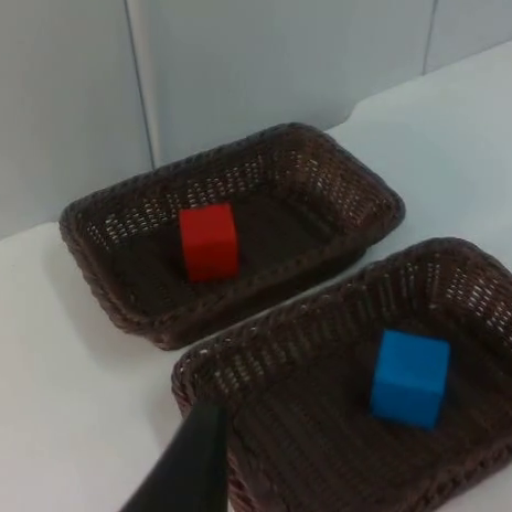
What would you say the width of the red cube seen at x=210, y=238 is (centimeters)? 4.9 centimeters
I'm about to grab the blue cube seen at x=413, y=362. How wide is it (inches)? 1.9 inches
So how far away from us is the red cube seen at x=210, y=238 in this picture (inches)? 23.9 inches
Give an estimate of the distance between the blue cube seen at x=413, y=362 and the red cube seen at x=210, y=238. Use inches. 8.2 inches
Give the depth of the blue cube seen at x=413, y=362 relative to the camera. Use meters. 0.510 meters
